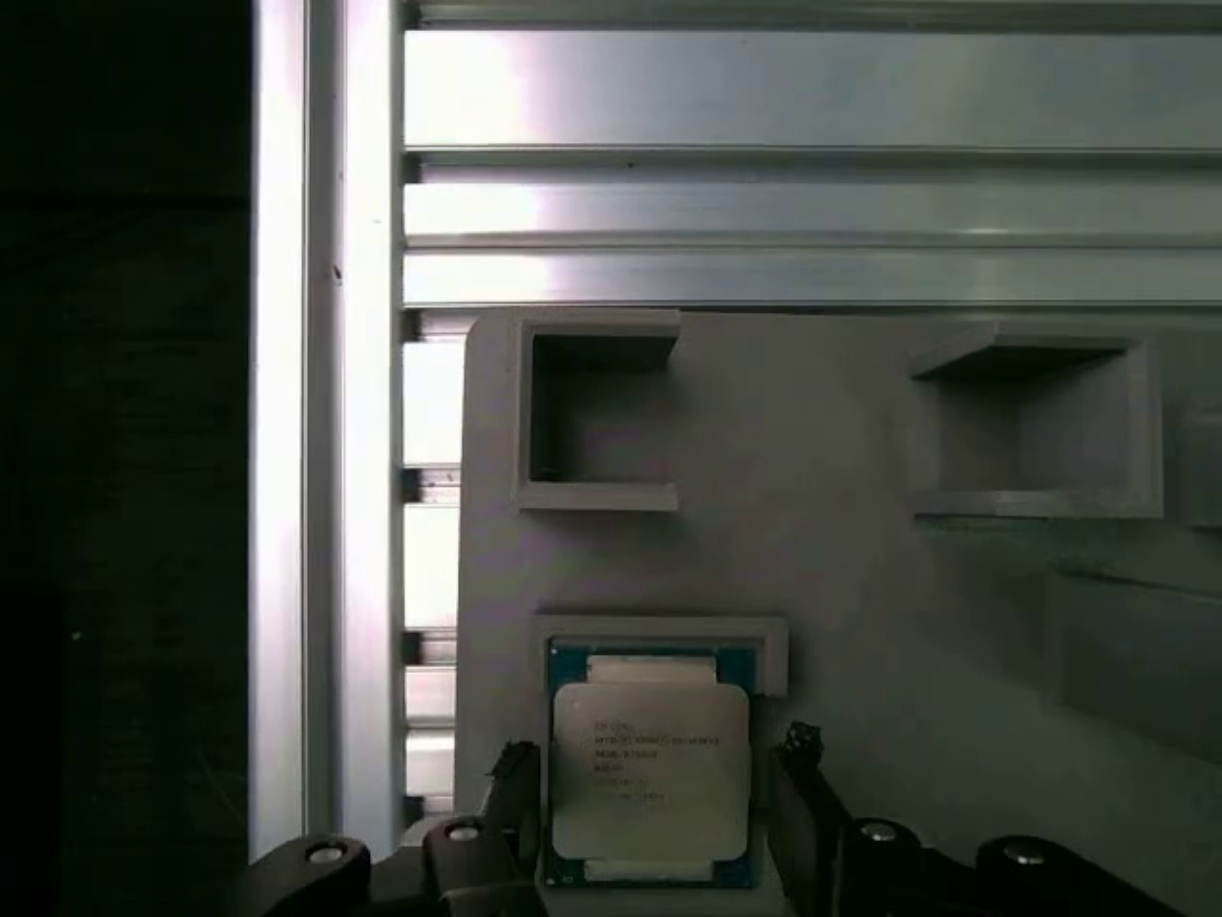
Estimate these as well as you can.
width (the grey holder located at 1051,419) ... 4.7 centimetres
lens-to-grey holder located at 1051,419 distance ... 17.0 centimetres
